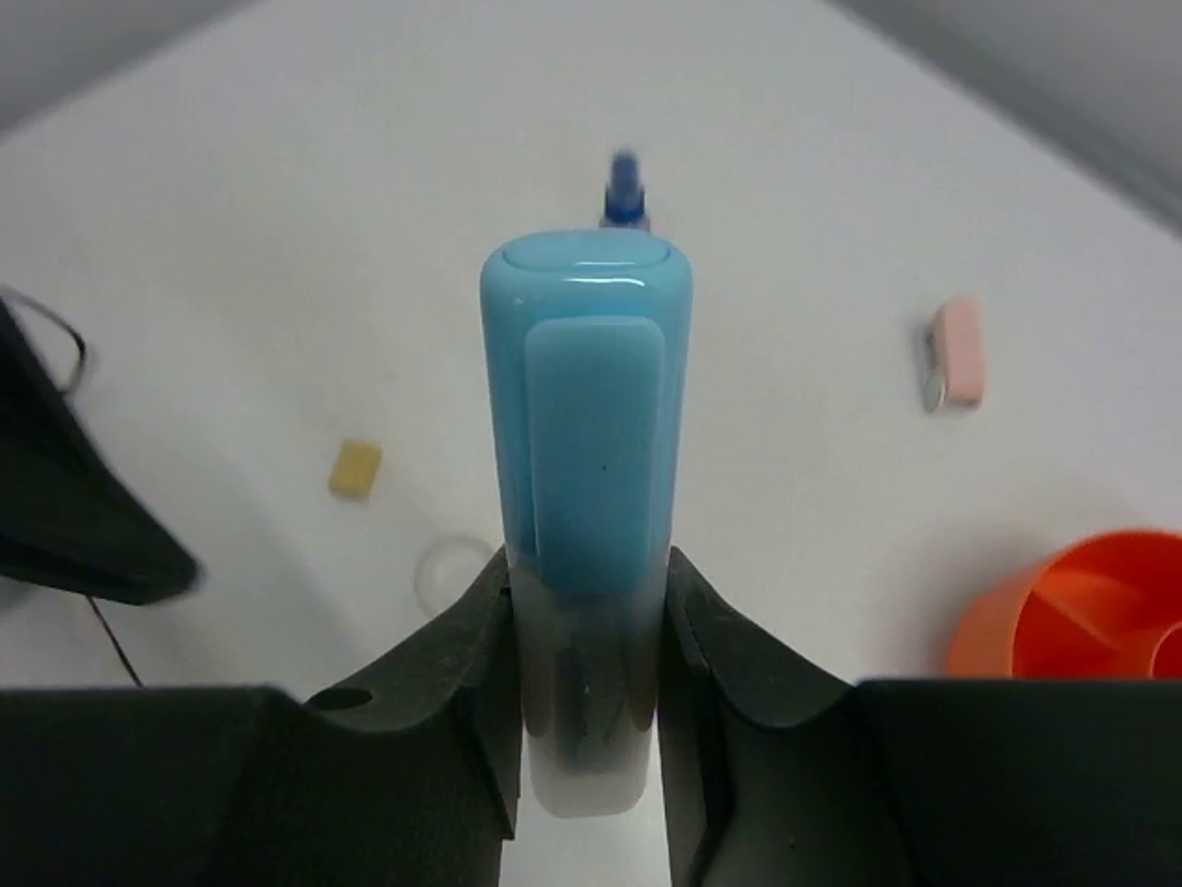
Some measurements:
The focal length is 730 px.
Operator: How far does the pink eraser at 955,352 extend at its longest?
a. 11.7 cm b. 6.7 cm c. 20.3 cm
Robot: b
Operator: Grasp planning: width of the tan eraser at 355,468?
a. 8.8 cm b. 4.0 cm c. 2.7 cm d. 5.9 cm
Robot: c
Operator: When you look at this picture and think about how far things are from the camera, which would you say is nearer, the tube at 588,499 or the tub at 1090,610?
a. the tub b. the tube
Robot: b
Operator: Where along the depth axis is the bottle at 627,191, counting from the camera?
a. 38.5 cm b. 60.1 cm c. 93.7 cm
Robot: a
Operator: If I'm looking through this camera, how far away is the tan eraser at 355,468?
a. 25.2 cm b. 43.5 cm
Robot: b
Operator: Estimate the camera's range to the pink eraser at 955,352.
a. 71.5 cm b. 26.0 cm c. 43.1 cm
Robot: c
